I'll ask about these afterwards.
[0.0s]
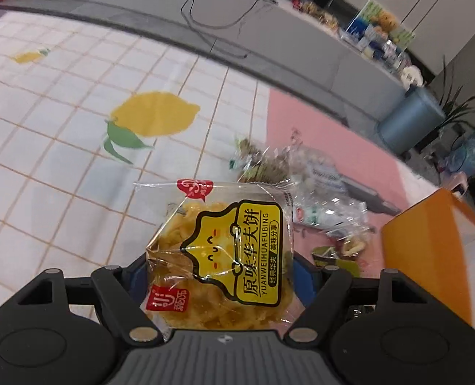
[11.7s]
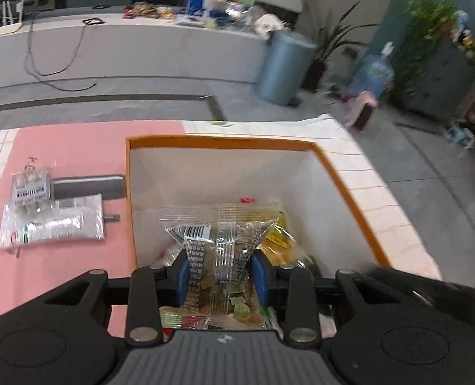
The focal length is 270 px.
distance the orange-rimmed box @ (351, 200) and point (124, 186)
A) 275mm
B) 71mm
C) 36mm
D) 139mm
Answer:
A)
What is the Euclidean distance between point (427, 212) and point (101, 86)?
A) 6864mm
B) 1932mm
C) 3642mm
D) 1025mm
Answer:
B)
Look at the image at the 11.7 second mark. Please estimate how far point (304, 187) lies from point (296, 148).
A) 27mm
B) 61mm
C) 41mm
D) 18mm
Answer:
B)
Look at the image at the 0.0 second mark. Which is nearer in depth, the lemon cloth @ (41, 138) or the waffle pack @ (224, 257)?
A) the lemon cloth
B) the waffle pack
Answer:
B)
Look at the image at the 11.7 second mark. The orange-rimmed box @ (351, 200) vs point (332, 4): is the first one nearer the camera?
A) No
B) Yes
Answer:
B)
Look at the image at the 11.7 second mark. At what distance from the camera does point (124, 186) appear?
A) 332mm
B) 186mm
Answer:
A)
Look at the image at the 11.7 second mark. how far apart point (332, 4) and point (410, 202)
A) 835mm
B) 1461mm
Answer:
B)
